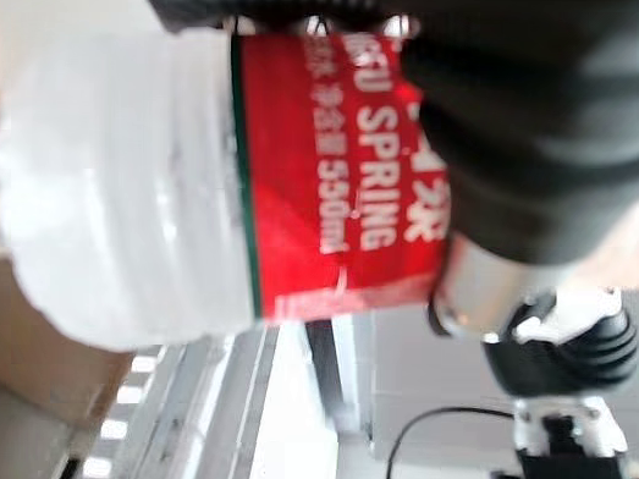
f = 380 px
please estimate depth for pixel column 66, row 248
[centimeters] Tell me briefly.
Looking through the camera, pixel column 66, row 248 is about 6.9 centimeters away.
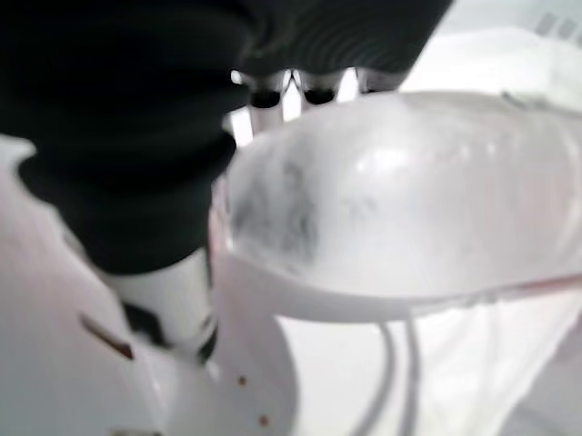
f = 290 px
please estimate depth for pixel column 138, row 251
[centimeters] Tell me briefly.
Looking through the camera, pixel column 138, row 251 is about 7.0 centimeters away.
